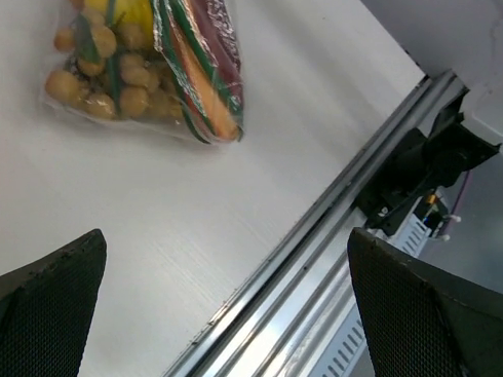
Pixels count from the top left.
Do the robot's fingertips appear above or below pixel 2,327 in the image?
Above

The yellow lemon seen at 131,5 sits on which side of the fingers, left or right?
Left

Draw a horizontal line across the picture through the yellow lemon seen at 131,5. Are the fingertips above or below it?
Below

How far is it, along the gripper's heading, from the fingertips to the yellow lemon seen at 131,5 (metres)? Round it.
Approximately 0.27 metres

